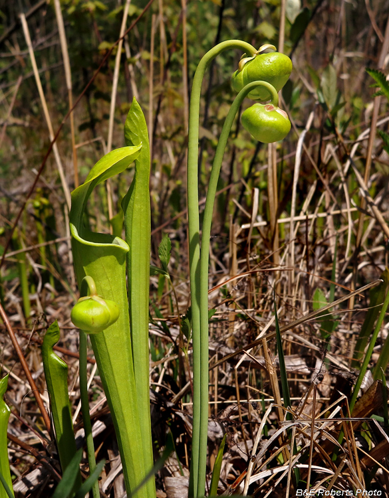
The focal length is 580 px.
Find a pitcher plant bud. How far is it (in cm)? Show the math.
Pixel: (266, 123)
Opposite edges: (242, 114), (289, 130)
Apparent size = √((289 − 242)² + (130 − 114)²) = 50 px
True size ≈ 3.4 cm
Distance = focal length × true size ÷ apparent size = 580 × 3.4 ÷ 50 = 39.4 cm
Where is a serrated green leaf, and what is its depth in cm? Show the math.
Pixel: (165, 251)
Opposite edges: (165, 234), (165, 271)
Apparent size = 271 − 234 = 37 px
True size ≈ 3.4 cm
Distance = focal length × true size ÷ apparent size = 580 × 3.4 ÷ 37 = 53.3 cm
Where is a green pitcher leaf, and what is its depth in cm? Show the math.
Pixel: (59, 398)
Opposite edges: (50, 325), (76, 485)
Apparent size = √((76 − 50)² + (485 − 325)²) = 162 px
True size ≈ 12.5 cm
Distance = focal length × true size ÷ apparent size = 580 × 12.5 ÷ 162 = 44.8 cm
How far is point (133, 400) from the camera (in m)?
0.453
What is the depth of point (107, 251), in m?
0.426
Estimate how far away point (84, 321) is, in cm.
38.4
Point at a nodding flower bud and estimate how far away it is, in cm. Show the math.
Pixel: (262, 72)
Opposite edges: (232, 85), (291, 61)
Apparent size = √((291 − 232)² + (85 − 61)²) = 64 px
True size ≈ 4.5 cm
Distance = focal length × true size ÷ apparent size = 580 × 4.5 ÷ 64 = 40.8 cm
